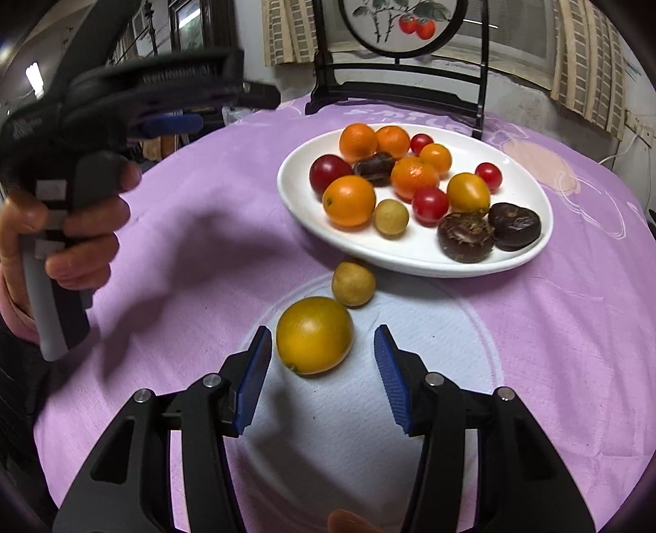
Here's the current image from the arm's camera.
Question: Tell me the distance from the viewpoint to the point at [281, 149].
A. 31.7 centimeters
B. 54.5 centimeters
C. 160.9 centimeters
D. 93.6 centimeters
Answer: A. 31.7 centimeters

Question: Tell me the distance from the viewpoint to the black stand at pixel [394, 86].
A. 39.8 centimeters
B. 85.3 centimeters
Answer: A. 39.8 centimeters

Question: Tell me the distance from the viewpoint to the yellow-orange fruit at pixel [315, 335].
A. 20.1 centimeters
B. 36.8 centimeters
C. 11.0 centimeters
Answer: C. 11.0 centimeters

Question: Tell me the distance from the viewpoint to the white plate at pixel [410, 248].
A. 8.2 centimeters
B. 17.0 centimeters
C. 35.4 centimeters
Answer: B. 17.0 centimeters

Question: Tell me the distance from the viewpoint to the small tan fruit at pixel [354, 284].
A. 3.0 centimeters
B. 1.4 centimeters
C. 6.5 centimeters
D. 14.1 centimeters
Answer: D. 14.1 centimeters

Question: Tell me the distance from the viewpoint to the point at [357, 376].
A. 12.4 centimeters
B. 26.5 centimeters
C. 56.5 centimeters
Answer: A. 12.4 centimeters

